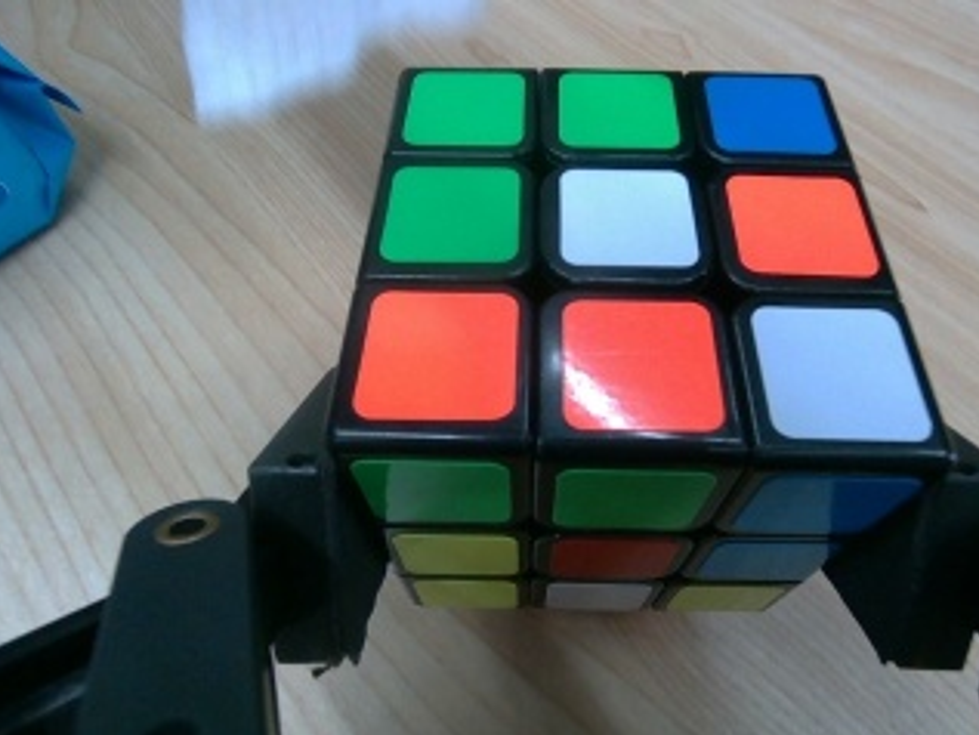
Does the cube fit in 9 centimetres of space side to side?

Yep.

